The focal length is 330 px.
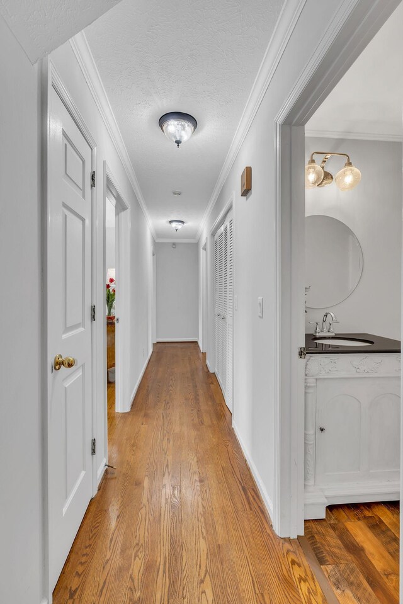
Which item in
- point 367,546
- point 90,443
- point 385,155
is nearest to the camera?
point 367,546

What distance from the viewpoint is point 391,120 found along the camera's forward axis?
7.55ft

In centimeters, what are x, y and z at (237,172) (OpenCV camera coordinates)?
(30, -107, 272)

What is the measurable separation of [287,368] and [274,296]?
35cm

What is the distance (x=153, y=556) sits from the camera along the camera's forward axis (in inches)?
57.6

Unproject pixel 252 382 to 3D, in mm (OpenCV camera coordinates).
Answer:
(340, 541, 2217)

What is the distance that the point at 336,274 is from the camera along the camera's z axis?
8.23ft

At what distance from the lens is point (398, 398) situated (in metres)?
1.82

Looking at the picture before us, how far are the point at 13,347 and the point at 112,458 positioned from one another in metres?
1.70

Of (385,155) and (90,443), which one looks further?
(385,155)

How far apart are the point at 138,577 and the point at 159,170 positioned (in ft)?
10.3

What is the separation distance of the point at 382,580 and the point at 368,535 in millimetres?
261

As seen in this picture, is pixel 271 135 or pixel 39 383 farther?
pixel 271 135

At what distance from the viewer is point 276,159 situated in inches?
63.0

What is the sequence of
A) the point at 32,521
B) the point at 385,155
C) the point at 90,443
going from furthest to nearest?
the point at 385,155 > the point at 90,443 > the point at 32,521

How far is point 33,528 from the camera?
1.10 meters

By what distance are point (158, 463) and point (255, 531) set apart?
2.83ft

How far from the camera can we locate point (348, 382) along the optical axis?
178 cm

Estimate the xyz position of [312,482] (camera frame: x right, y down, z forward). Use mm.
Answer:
(586, 955, 1751)

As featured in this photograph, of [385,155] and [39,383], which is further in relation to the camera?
[385,155]

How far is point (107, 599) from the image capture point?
1250mm

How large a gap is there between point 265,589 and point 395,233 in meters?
2.40

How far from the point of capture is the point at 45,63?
3.84 feet
